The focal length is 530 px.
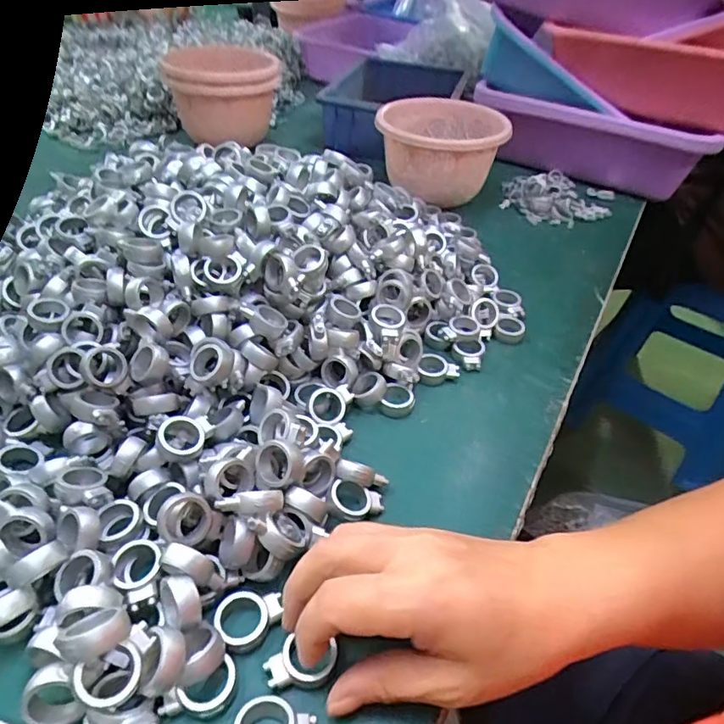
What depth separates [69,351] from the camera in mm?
338

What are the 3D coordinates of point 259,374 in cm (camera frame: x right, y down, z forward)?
(-7.0, 0.8, 36.6)

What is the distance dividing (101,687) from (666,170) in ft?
2.21

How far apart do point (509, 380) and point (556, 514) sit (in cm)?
68.3

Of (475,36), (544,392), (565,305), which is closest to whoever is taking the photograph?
(544,392)

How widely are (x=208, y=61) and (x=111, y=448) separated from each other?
2.045 feet

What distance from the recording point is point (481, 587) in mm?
218

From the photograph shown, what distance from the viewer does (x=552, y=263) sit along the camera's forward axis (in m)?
0.55

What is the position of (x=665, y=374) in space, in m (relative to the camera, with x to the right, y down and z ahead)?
(0.798, 0.032, 1.404)

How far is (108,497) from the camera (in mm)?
295

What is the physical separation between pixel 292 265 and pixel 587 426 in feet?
3.72

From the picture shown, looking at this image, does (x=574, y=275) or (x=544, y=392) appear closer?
(x=544, y=392)

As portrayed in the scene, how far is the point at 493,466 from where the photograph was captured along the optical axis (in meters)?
0.35

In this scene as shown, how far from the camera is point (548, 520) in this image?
982mm

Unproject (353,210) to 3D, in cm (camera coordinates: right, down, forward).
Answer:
(-0.8, -12.9, 45.5)

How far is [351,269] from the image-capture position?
42.0 centimetres

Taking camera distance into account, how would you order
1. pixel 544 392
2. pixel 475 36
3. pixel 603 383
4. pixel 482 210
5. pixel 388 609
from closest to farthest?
pixel 388 609 < pixel 544 392 < pixel 482 210 < pixel 475 36 < pixel 603 383

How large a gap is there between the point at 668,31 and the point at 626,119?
0.400ft

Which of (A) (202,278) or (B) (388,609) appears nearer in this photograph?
(B) (388,609)

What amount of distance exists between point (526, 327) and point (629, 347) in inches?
30.43

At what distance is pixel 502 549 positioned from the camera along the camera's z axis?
0.25m

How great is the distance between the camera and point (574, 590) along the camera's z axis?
23.1cm

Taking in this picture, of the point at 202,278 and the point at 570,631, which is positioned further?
the point at 202,278
